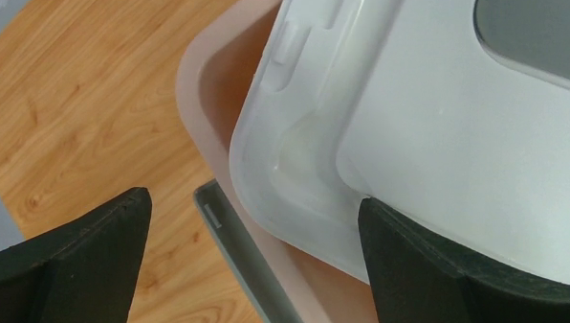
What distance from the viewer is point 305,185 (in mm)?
160

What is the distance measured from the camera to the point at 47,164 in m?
0.385

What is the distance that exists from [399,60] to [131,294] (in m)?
0.118

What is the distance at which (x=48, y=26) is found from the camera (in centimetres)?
35.8

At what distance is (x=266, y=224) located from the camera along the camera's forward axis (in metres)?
0.163

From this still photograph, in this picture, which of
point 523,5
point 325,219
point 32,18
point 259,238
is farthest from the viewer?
point 32,18

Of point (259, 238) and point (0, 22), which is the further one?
point (0, 22)

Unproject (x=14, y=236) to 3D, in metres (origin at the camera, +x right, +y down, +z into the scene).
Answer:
(-0.291, 0.081, 0.424)

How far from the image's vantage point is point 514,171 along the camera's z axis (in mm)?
140

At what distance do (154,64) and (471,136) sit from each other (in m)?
0.272

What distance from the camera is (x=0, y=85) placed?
1.257ft

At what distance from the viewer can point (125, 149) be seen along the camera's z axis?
1.179 ft

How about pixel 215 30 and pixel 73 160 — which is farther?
pixel 73 160

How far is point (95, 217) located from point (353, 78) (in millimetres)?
97

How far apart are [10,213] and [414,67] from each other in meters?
0.430

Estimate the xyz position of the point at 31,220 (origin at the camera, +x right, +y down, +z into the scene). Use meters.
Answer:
(-0.259, 0.061, 0.402)

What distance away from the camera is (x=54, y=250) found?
86 millimetres

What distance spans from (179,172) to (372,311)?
201 mm

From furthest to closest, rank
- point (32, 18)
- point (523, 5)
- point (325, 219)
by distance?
point (32, 18)
point (325, 219)
point (523, 5)

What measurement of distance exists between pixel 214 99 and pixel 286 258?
77 millimetres

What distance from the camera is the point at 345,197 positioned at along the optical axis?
6.18 inches

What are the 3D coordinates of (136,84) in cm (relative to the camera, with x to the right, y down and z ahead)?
(-12.9, -6.6, 34.6)

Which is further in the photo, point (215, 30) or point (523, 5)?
point (215, 30)
